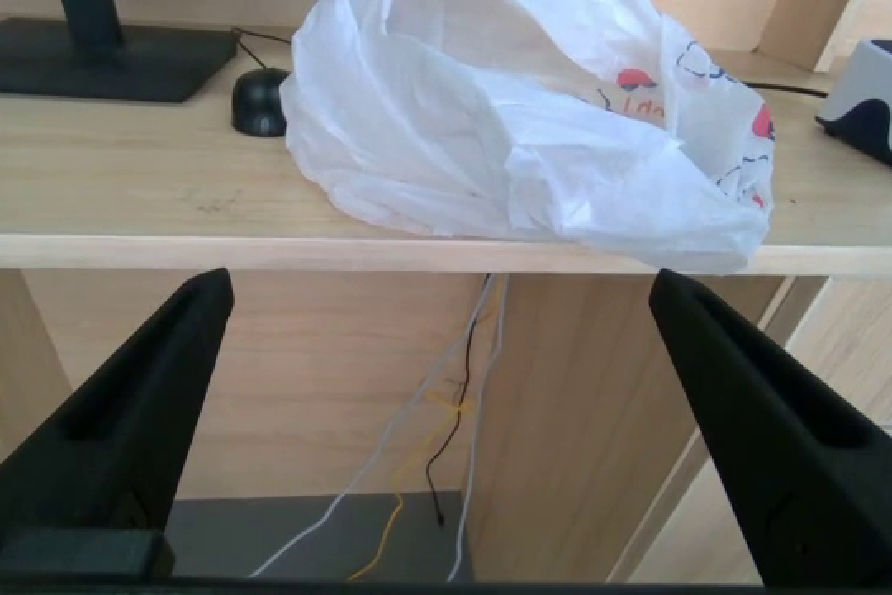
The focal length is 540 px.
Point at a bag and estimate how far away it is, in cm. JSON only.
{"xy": [540, 114], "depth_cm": 17.1}
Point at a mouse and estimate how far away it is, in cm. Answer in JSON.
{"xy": [258, 101], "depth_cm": 36.2}
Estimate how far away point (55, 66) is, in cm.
43.4
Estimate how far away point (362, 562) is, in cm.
105.5
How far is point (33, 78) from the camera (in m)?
0.41
